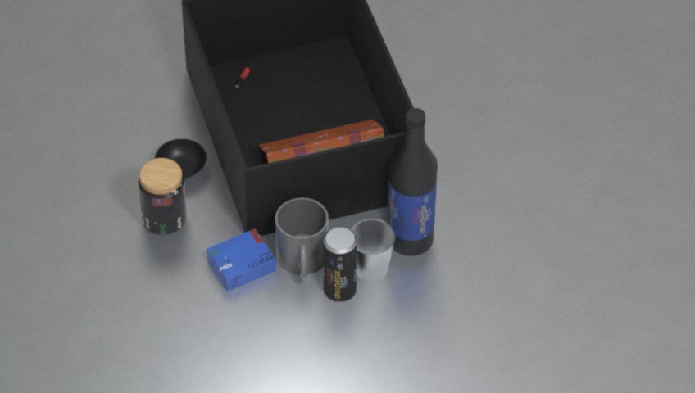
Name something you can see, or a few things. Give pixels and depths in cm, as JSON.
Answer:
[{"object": "can", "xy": [340, 264], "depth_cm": 349.0}, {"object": "box", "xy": [241, 259], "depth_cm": 358.7}]

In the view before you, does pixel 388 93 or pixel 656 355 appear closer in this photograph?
pixel 656 355

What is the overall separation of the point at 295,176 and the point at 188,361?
13.53 inches

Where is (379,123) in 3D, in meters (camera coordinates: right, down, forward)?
(0.056, -0.126, 3.817)

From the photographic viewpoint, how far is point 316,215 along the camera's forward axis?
3607mm

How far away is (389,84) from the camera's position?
3717 millimetres

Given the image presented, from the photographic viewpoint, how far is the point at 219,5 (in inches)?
149.46

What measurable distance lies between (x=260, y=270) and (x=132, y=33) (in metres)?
0.600

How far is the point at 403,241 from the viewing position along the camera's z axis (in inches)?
142.08

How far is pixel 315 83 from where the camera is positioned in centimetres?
387.6

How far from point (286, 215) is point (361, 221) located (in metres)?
0.127

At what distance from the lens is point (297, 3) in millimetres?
3851

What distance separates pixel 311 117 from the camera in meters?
3.824

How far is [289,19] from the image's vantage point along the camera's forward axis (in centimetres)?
387.4

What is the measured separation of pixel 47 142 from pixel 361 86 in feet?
1.810

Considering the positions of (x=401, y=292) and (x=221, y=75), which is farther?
(x=221, y=75)

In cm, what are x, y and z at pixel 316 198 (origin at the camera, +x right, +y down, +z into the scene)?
(-5.0, 0.3, 362.9)

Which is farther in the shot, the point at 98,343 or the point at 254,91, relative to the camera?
the point at 254,91
